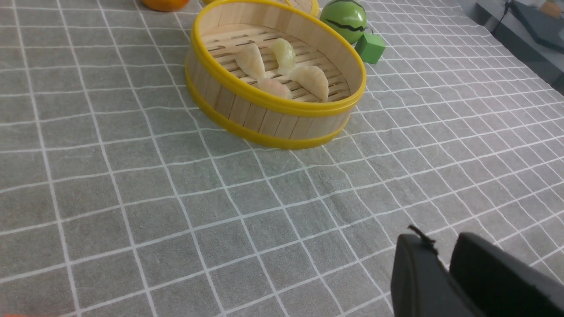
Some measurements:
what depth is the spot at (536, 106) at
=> 76.6 centimeters
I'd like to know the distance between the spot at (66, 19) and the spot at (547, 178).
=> 70.6 centimeters
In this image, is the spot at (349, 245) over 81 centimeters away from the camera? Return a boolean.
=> false
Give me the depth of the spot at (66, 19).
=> 49.1 centimeters
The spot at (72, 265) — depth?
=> 30.5 centimeters
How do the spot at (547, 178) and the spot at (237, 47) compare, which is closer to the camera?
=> the spot at (237, 47)
